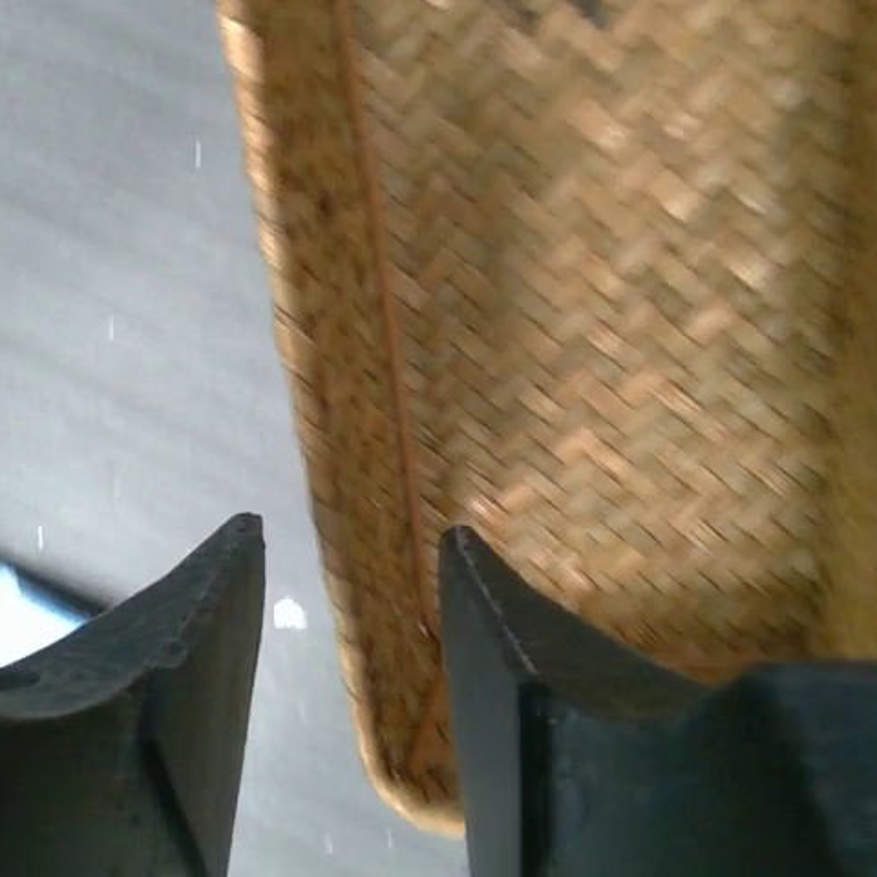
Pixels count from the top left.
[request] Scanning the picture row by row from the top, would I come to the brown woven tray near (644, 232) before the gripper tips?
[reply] Yes.
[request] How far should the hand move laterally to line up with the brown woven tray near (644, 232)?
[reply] Right: 6.4 cm.
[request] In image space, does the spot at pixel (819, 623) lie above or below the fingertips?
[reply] Below.
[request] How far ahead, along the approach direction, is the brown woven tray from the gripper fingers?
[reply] Approximately 6.3 cm.
